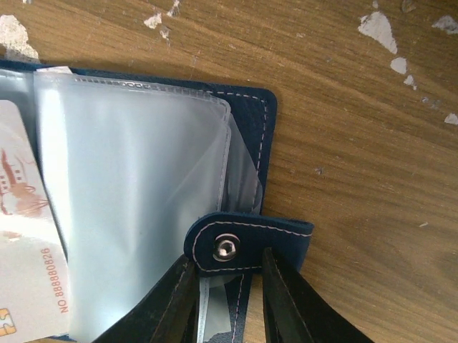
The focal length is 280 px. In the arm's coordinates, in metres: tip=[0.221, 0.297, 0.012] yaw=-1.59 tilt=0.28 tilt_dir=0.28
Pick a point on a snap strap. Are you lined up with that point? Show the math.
Snap strap: at (247, 244)
Going straight down, the gripper lands at: (231, 268)
Error right in the image ≈ 0.005 m
Error up in the image ≈ 0.013 m
Image right, in the arm's axes = (cos(yaw), sin(yaw)) = (cos(-1.59), sin(-1.59)) = (-0.019, -1.000)
Image up, in the arm's axes = (-sin(yaw), cos(yaw)) = (1.000, -0.019)
Move = error right * image right + error up * image up = 0.005 * (-0.019, -1.000) + 0.013 * (1.000, -0.019) = (0.013, -0.005) m
New position = tip + move = (0.221, 0.297) + (0.013, -0.005) = (0.234, 0.292) m
Length of the move = sqrt(0.013^2 + (-0.005)^2) = 0.014 m
Lined up (within 0.02 m)? 0.014 < 0.02, so yes
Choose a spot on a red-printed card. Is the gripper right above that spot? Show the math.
Red-printed card: at (28, 244)
Going straight down, the gripper lands at: (231, 268)
Error right in the image ≈ -0.066 m
Error up in the image ≈ 0.012 m
Image right, in the arm's axes = (cos(yaw), sin(yaw)) = (cos(-1.59), sin(-1.59)) = (-0.019, -1.000)
Image up, in the arm's axes = (-sin(yaw), cos(yaw)) = (1.000, -0.019)
Move = error right * image right + error up * image up = -0.066 * (-0.019, -1.000) + 0.012 * (1.000, -0.019) = (0.013, 0.066) m
New position = tip + move = (0.221, 0.297) + (0.013, 0.066) = (0.234, 0.363) m
Length of the move = sqrt(0.013^2 + 0.066^2) = 0.067 m
Lined up (within 0.02 m)? 0.067 >= 0.02, so no
